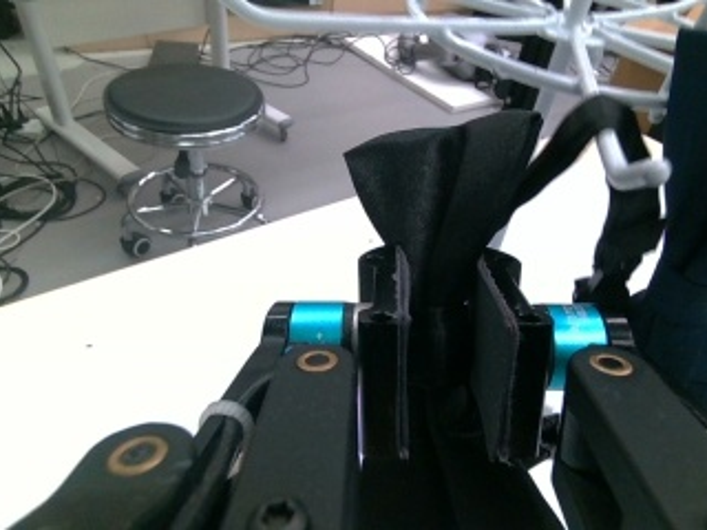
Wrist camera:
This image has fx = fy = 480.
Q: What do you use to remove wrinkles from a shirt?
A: An iron
Q: How far is it from the point at (74, 191) over to the black strap at (451, 188)?
A: 1.549 m
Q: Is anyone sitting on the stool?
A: No, it's empty.
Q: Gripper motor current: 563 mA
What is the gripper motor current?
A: 563 mA
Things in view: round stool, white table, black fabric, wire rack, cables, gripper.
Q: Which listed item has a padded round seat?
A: Stool
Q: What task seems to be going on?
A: The robot is handling a piece of black fabric by a white rack.
